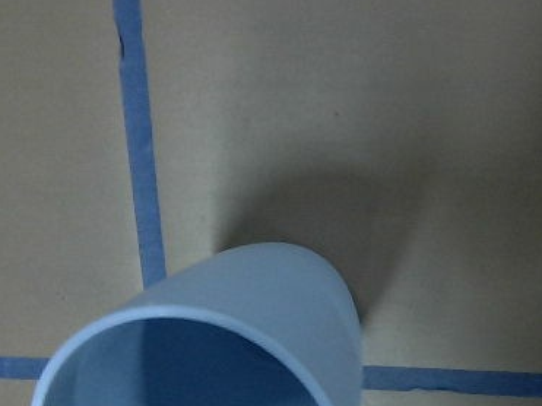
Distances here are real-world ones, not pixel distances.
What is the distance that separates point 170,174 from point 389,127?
0.081 meters

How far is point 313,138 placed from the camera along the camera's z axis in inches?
9.33

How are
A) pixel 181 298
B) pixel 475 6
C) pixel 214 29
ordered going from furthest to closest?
pixel 214 29 → pixel 475 6 → pixel 181 298

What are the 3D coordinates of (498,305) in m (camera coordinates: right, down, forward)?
(0.081, 0.037, 0.233)

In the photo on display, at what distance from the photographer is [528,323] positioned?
231 millimetres

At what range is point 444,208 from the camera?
23.1cm

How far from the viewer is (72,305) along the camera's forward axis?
0.274 meters

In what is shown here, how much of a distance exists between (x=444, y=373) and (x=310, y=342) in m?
0.103

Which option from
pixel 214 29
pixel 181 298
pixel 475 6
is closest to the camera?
pixel 181 298

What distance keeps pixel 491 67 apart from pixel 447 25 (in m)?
0.020

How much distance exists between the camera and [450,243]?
0.763ft

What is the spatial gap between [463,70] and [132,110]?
11.7cm

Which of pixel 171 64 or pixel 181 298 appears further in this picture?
pixel 171 64

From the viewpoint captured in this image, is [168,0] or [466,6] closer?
[466,6]

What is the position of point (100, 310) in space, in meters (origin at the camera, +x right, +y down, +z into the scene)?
(-0.066, 0.042, 0.271)

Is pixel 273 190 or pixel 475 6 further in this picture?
pixel 273 190

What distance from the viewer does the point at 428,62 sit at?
0.731 feet

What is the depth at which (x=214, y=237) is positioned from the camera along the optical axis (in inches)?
9.97

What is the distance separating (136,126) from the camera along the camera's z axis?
0.252 m

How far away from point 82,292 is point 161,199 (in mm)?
51

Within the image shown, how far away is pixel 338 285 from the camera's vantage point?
22.8 cm

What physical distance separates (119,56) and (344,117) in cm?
8.2

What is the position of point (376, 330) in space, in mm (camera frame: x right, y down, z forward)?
(39, 47, 245)
